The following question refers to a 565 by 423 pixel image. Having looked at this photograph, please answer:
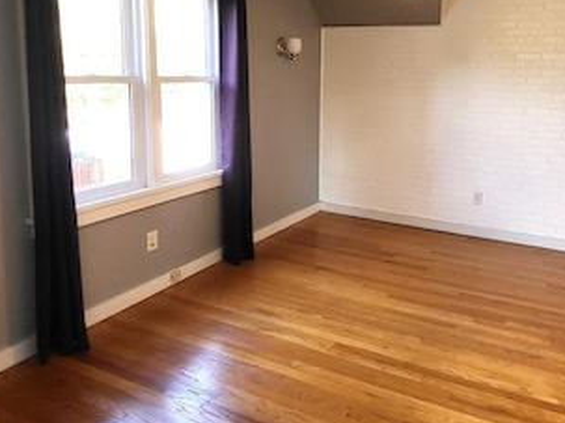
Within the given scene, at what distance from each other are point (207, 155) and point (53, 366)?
164 cm

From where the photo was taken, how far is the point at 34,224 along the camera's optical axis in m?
2.60

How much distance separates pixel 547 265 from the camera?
3.59 m

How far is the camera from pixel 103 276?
10.3ft

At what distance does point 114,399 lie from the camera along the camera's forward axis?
2.47 m

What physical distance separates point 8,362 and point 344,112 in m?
3.23

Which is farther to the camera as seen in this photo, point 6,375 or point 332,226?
point 332,226

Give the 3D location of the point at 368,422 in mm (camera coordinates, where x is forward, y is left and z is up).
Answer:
(2173, -388, -856)

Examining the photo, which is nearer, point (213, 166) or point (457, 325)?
point (457, 325)

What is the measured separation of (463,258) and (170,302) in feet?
7.22

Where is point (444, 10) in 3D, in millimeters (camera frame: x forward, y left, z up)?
(3876, -1449, 1799)

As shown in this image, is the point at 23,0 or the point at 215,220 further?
the point at 215,220

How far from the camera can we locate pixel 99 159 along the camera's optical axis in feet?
10.0

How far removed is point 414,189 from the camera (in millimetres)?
4525

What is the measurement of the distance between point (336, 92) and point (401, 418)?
129 inches

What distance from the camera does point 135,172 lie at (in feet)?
10.6

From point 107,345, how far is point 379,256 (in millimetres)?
2000

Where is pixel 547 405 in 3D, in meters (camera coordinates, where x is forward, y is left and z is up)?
(2.16, -1.20, -0.85)

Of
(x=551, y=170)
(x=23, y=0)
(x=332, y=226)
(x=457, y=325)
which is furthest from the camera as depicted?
(x=332, y=226)

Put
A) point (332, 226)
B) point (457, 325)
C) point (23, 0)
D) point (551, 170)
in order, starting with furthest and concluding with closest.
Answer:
1. point (332, 226)
2. point (551, 170)
3. point (457, 325)
4. point (23, 0)

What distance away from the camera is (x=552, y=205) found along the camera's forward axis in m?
3.81

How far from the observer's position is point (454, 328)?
282cm

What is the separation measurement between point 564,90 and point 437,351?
242 centimetres
